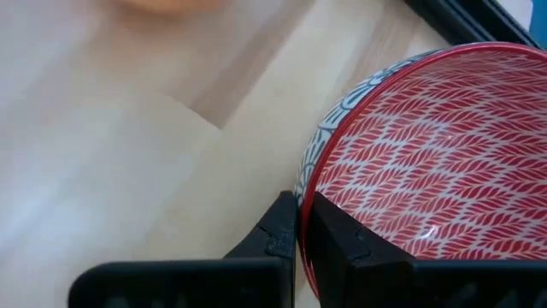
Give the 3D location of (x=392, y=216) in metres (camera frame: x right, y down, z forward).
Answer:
(0.059, 0.030, 0.139)

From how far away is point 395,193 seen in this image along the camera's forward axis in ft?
0.45

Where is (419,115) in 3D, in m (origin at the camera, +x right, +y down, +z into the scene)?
(0.066, -0.019, 0.127)

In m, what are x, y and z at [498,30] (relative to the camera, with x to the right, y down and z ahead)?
(0.244, -0.138, 0.300)

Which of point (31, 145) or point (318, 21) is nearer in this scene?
point (31, 145)

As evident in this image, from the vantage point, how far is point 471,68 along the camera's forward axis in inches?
4.46

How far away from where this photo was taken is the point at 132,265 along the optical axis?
0.04 m

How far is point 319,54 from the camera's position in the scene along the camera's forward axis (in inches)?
9.24

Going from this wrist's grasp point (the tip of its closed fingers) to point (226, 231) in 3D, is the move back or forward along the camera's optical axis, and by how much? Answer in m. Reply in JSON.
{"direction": "forward", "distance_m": 0.057}

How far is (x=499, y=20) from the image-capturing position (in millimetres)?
293

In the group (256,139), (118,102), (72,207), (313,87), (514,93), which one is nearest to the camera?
(514,93)

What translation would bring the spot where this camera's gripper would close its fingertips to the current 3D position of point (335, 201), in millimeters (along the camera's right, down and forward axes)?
(18, 2, 19)

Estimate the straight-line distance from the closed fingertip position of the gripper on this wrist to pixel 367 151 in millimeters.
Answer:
44

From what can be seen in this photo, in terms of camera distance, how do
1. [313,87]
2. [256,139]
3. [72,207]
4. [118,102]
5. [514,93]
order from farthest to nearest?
[313,87] → [256,139] → [118,102] → [72,207] → [514,93]

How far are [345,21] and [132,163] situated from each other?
0.22 metres

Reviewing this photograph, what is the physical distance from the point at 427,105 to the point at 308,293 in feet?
0.42

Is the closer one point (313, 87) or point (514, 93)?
point (514, 93)

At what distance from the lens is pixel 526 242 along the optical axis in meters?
0.14

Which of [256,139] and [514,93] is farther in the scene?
[256,139]

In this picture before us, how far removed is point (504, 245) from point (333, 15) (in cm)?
22.0

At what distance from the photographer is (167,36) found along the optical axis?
187 millimetres

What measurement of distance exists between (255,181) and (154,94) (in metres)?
0.09

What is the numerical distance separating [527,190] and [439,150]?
48 mm

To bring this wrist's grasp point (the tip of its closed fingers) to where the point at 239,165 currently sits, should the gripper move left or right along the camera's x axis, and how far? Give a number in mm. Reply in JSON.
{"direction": "left", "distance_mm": 34}

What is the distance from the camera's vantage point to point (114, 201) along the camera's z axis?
14.9 cm

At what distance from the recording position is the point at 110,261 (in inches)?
5.73

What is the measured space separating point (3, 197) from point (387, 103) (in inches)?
7.30
